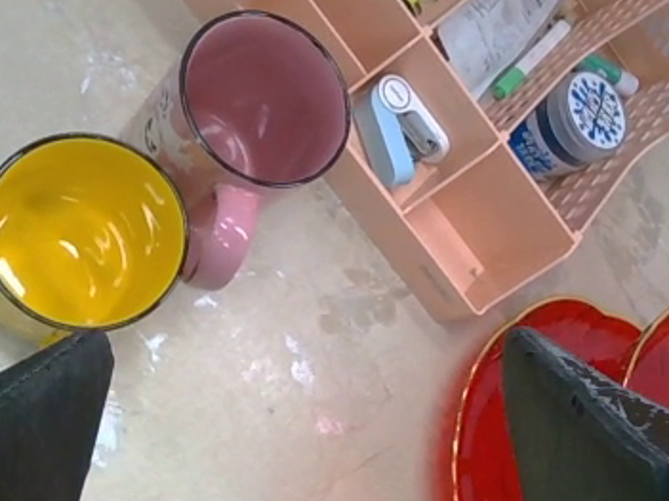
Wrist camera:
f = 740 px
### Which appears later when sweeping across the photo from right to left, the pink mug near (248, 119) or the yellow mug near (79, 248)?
The yellow mug

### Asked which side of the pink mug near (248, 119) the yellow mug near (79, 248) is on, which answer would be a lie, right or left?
Right

